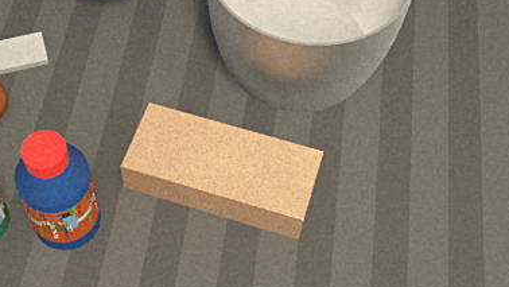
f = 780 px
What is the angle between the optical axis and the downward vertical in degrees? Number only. 31
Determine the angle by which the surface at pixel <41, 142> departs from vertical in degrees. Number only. 90
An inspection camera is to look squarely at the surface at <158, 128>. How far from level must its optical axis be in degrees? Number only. 90
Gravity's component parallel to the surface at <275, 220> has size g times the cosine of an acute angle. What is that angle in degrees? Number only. 0
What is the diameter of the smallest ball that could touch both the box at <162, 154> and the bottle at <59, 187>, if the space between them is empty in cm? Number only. 2.5
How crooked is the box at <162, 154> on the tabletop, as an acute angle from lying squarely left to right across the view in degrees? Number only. 17
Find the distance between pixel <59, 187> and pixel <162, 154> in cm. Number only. 10.0
